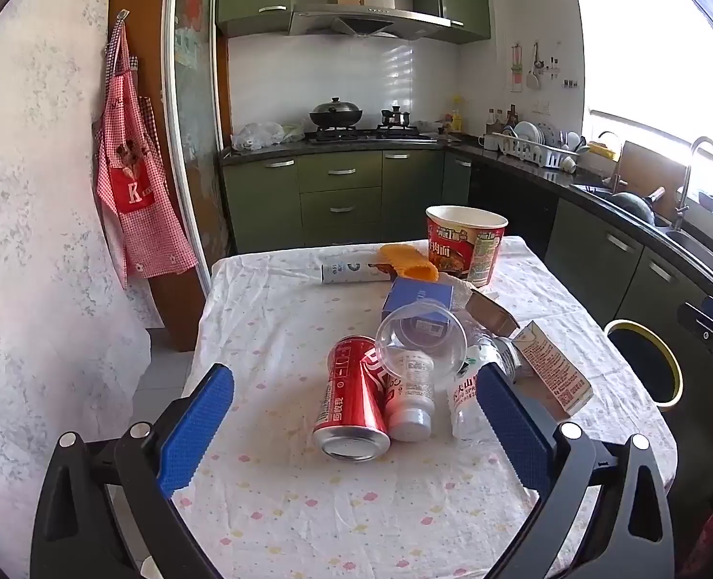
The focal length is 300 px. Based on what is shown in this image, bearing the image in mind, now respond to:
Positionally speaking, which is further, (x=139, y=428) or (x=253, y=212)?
(x=253, y=212)

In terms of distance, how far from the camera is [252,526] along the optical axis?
175mm

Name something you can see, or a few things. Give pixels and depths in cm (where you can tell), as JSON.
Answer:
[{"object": "cloth-covered table", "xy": [305, 499], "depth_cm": 20.2}, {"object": "milk carton", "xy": [553, 369], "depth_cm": 25.2}, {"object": "clear water bottle", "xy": [469, 398]}, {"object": "clear plastic cup", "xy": [421, 337]}, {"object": "red can", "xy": [351, 398], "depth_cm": 22.3}, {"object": "small white bottle", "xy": [411, 393], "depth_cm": 24.8}]

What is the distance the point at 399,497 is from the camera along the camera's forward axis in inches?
8.00

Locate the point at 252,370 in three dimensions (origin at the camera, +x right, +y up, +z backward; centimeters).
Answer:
(-12.0, -9.4, -31.9)

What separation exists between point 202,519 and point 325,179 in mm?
1554

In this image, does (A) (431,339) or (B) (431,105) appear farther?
(B) (431,105)

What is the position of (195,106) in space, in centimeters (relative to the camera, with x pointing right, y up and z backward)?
(-68.4, 78.6, -95.5)

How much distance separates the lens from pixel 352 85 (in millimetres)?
1679

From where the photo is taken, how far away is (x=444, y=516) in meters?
0.184

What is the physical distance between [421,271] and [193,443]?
1.156ft

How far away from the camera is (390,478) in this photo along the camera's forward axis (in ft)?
0.718

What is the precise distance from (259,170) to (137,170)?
0.744 m

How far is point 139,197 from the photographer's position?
2.453 ft

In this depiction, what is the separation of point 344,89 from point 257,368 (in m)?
1.985

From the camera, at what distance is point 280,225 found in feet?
5.204

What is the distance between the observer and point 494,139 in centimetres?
143.6
